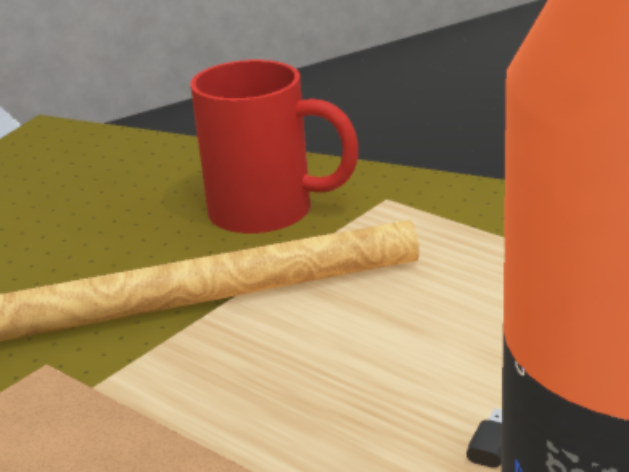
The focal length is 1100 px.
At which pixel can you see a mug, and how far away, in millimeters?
(261, 145), 671 millimeters

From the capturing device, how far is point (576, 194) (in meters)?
0.258

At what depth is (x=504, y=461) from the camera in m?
0.335

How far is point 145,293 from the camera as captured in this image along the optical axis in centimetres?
61.1

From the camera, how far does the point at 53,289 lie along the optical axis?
60.9 cm

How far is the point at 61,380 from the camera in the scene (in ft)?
1.551

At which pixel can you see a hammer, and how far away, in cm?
[57,308], 60.3 cm

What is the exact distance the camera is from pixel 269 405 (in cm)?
54.7

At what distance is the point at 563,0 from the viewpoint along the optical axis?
26.1 cm

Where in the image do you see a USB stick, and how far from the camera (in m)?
(488, 442), 0.494 m
